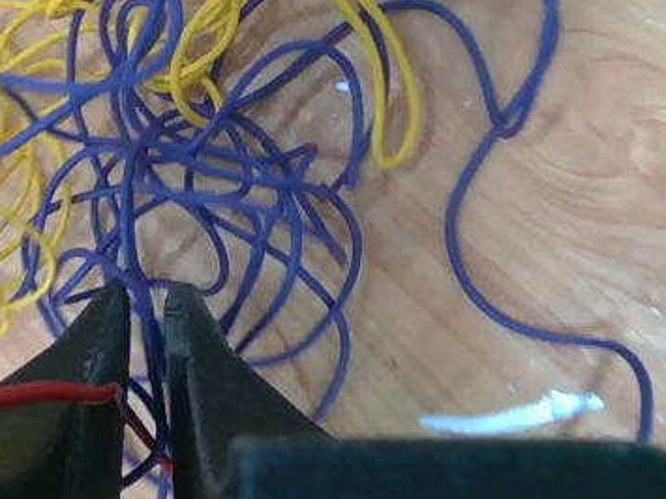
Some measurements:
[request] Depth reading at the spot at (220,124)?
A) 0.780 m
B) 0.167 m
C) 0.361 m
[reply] B
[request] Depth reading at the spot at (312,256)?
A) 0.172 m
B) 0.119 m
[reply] A
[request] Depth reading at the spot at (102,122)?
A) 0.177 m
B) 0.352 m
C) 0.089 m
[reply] A
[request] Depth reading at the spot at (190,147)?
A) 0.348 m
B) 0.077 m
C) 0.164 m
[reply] C
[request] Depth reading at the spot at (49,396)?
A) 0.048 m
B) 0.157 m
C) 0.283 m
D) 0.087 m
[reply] D
